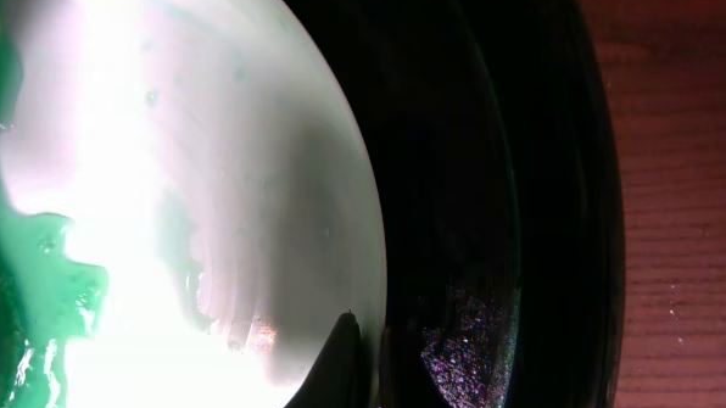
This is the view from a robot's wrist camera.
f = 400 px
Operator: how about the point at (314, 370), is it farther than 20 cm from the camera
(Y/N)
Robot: N
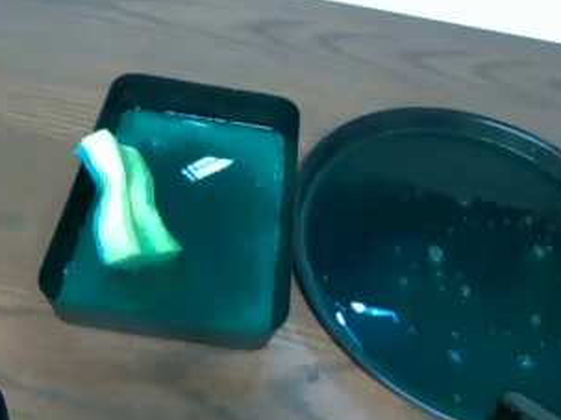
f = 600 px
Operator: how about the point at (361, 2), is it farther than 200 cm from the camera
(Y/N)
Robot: N
